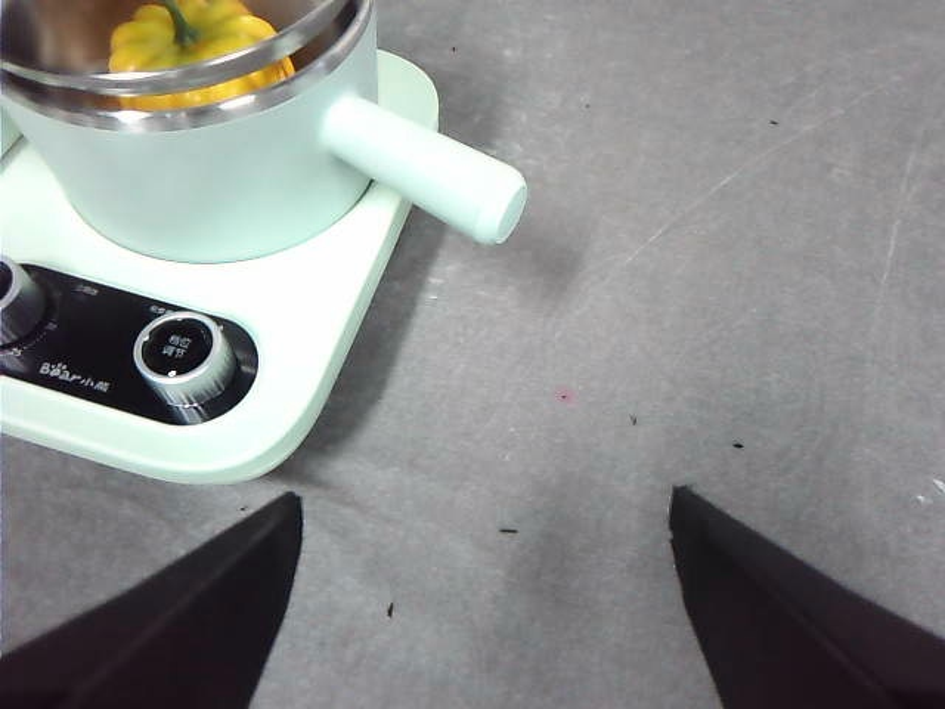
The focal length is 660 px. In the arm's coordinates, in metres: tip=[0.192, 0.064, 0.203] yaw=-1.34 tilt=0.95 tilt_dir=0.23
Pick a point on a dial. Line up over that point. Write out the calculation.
Dial: pixel (183, 355)
Where the gripper would land: (480, 667)
Error right in the image ~ -0.116 m
Error up in the image ~ 0.097 m
Image right, in the arm's axes = (cos(yaw), sin(yaw)) = (cos(-1.34), sin(-1.34)) = (0.229, -0.973)
Image up, in the arm's axes = (-sin(yaw), cos(yaw)) = (0.973, 0.229)
Move = error right * image right + error up * image up = -0.116 * (0.229, -0.973) + 0.097 * (0.973, 0.229) = (0.068, 0.135) m
New position = tip + move = (0.192, 0.064) + (0.068, 0.135) = (0.260, 0.199) m
Distance to move = sqrt(0.068**2 + 0.135**2) = 0.151 m
Lined up already (within 0.02 m)? 0.151 >= 0.02, so no
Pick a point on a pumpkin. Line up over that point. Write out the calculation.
Pumpkin: pixel (191, 42)
Where the gripper would land: (480, 667)
Error right in the image ~ -0.131 m
Error up in the image ~ 0.233 m
Image right, in the arm's axes = (cos(yaw), sin(yaw)) = (cos(-1.34), sin(-1.34)) = (0.229, -0.973)
Image up, in the arm's axes = (-sin(yaw), cos(yaw)) = (0.973, 0.229)
Move = error right * image right + error up * image up = -0.131 * (0.229, -0.973) + 0.233 * (0.973, 0.229) = (0.197, 0.181) m
New position = tip + move = (0.192, 0.064) + (0.197, 0.181) = (0.389, 0.245) m
Distance to move = sqrt(0.197**2 + 0.181**2) = 0.268 m
Lined up already (within 0.02 m)? 0.268 >= 0.02, so no
